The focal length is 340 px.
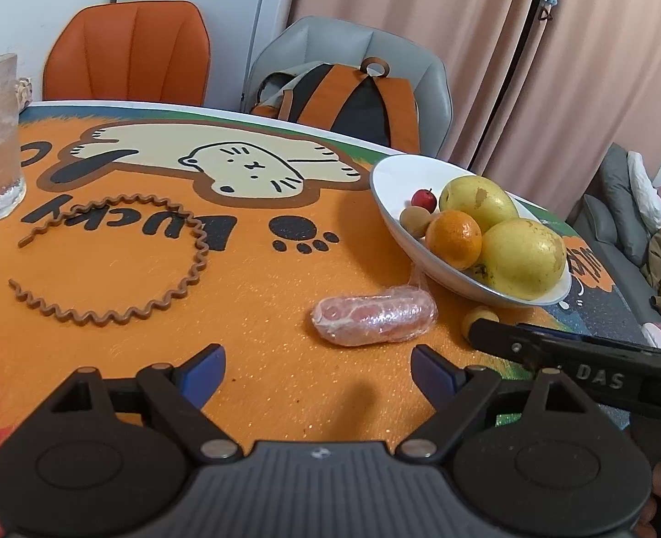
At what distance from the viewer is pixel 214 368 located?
0.125m

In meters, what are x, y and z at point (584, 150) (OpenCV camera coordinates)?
(1.415, -0.650, 1.412)

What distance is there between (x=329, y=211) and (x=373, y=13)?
1.299m

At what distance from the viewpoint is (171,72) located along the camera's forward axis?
2.418 feet

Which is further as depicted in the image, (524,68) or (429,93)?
(524,68)

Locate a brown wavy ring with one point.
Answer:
(111, 260)

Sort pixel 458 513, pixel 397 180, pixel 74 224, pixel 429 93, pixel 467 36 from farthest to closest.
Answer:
pixel 467 36 → pixel 429 93 → pixel 397 180 → pixel 74 224 → pixel 458 513

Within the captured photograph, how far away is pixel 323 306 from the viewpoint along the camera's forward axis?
0.632 feet

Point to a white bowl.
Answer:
(391,210)

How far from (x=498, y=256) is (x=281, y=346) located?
0.149m

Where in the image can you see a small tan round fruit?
[479,314]

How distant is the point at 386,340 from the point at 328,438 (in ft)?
0.220

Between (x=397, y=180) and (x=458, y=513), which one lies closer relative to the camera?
(x=458, y=513)

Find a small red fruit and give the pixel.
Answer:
(423,199)

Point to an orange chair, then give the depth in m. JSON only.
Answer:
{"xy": [129, 49], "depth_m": 0.674}

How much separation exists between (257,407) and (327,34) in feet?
2.695

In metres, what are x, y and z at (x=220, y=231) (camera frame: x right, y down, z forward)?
(-0.079, -0.027, 0.235)

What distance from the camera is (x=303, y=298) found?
8.28 inches

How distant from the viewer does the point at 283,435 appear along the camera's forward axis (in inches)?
5.70

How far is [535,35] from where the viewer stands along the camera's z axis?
3.407 ft

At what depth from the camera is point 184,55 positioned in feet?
2.351

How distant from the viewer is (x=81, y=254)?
183 millimetres

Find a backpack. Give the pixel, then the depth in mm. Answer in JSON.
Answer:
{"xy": [350, 95], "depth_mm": 637}
